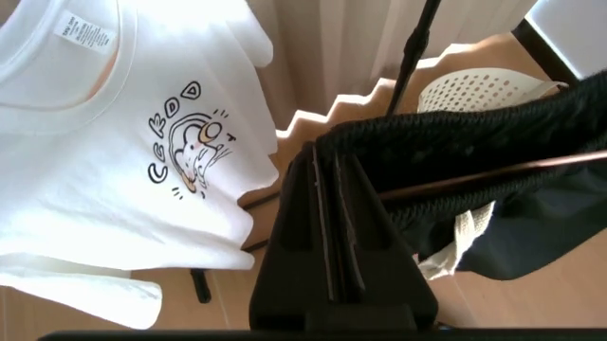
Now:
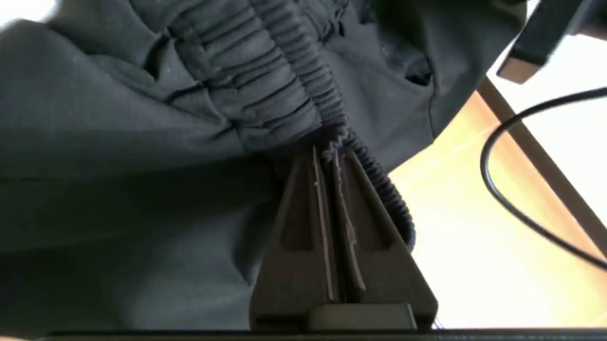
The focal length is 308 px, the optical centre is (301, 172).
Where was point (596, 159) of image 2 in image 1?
out of view
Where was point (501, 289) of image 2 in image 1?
out of view
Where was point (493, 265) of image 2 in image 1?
out of view
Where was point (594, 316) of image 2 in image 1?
out of view
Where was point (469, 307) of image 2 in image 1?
out of view
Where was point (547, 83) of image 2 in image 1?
out of view
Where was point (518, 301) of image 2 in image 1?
out of view
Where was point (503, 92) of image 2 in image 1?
out of view
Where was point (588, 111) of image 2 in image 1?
out of view
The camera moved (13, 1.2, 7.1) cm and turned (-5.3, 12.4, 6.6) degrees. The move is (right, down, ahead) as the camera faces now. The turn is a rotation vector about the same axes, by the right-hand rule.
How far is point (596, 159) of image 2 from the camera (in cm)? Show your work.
In image 1: out of view, so can't triangulate
Estimated depth ~ 106.4 cm
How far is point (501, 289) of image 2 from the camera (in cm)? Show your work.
In image 1: out of view, so can't triangulate
Estimated depth ~ 114.7 cm
